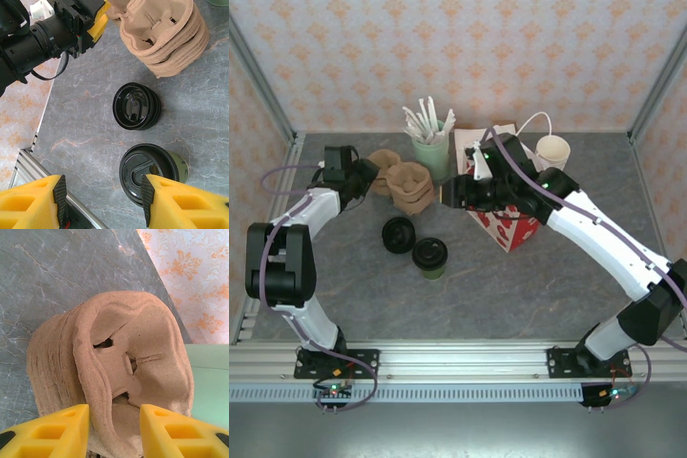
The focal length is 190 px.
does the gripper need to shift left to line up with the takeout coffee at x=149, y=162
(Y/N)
N

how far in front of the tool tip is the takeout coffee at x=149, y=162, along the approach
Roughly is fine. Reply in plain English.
Moving straight along its axis, the tool tip reaches the level of the takeout coffee at x=149, y=162 after 5 inches.

